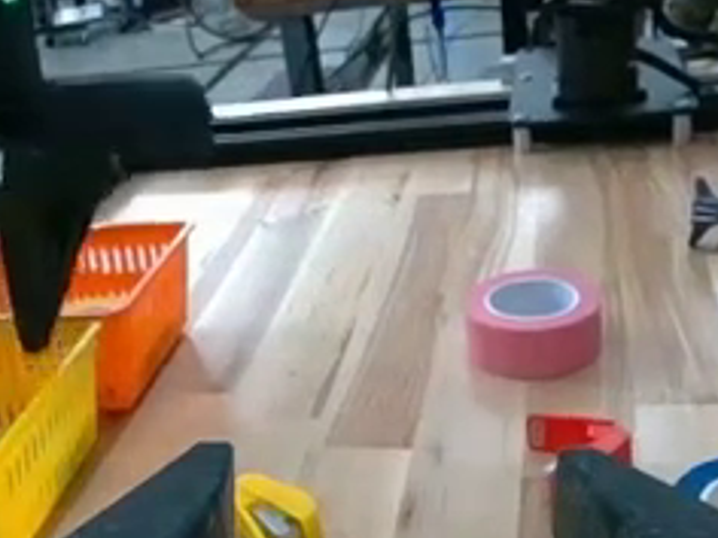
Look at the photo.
Q1. please estimate depth for the orange basket at column 150, row 293
[mm]
A1. The camera is 472 mm from the orange basket at column 150, row 293.

Q2. Any idea how wide the pink roll is, in mm?
A2. Around 58 mm, I'd say.

Q3. please estimate depth for the pink roll
[mm]
A3. Around 464 mm.

